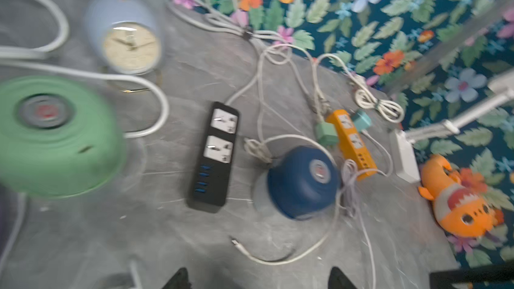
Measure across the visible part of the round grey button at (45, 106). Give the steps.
Physical span ≈ 2.4 cm
Edge pixels: (45, 94), (45, 128)
Apparent span = 128 - 94 = 34 px
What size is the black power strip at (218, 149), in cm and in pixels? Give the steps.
Physical span ≈ 15.9 cm
Edge pixels: (203, 211), (230, 106)
Apparent span = sqrt((230 - 203)^2 + (211 - 106)^2) = 108 px
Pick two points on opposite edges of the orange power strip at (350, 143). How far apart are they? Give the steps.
Physical span ≈ 13.7 cm
Edge pixels: (334, 111), (364, 168)
Apparent span = sqrt((364 - 334)^2 + (168 - 111)^2) = 64 px
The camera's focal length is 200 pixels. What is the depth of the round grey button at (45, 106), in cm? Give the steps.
Distance = focal length * physical span / apparent span = 200 * 2.4 / 34 = 14.1 cm
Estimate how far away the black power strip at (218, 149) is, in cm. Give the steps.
Distance = focal length * physical span / apparent span = 200 * 15.9 / 108 = 29.4 cm
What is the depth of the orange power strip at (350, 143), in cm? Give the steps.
Distance = focal length * physical span / apparent span = 200 * 13.7 / 64 = 42.8 cm
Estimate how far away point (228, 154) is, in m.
0.30
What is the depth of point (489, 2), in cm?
51.6
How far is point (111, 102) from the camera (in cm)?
27.9
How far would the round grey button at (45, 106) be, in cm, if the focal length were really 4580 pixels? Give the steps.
Distance = focal length * physical span / apparent span = 4580 * 2.4 / 34 = 323.3 cm
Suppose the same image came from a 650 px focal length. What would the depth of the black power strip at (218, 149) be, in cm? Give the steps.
Distance = focal length * physical span / apparent span = 650 * 15.9 / 108 = 95.7 cm
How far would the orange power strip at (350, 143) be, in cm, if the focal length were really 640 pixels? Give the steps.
Distance = focal length * physical span / apparent span = 640 * 13.7 / 64 = 137.0 cm
